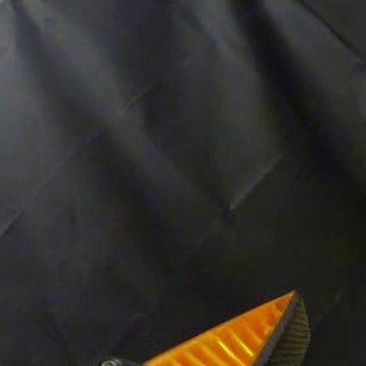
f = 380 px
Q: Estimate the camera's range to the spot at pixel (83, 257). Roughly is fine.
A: 909 millimetres
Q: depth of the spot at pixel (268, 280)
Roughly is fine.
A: 925 millimetres
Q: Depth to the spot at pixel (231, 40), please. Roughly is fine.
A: 988 millimetres
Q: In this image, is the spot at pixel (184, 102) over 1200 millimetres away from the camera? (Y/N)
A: N
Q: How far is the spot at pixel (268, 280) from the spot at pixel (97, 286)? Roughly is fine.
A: 435 millimetres
